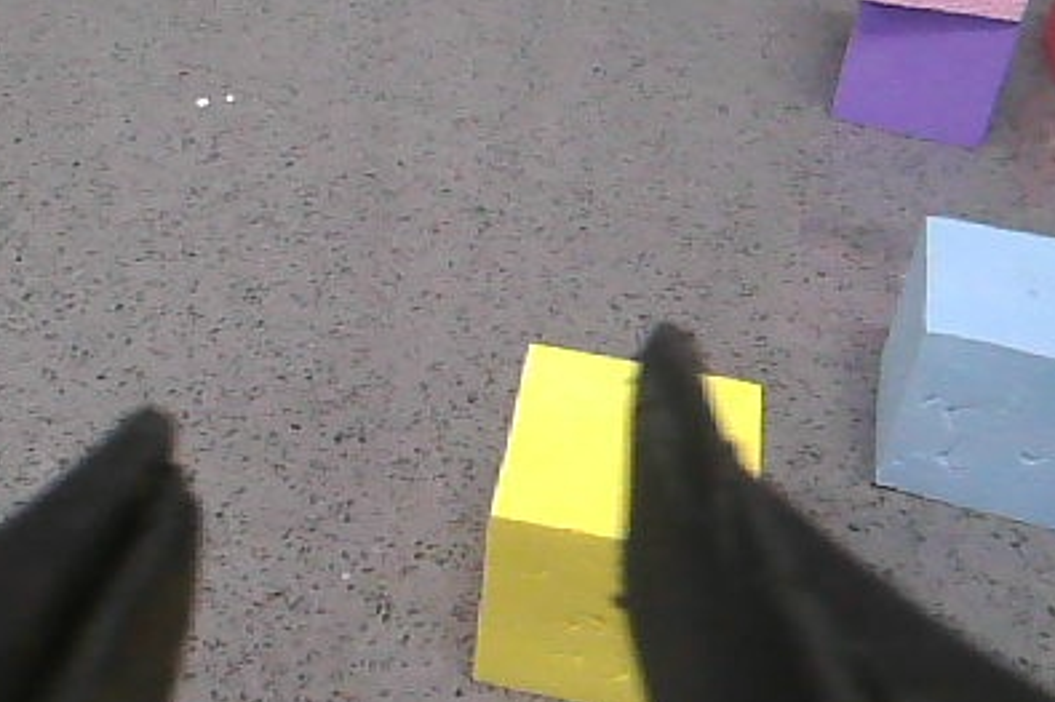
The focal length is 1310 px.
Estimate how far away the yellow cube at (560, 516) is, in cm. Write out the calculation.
Physical span ~ 8.5 cm
Endpoints: (560, 348), (560, 697)
Apparent span = 697 - 348 = 349 px
Distance = focal length * physical span / apparent span = 1310 * 8.5 / 349 = 31.9 cm
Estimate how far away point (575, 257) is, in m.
0.473
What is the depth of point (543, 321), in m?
0.444
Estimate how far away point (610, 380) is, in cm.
32.9
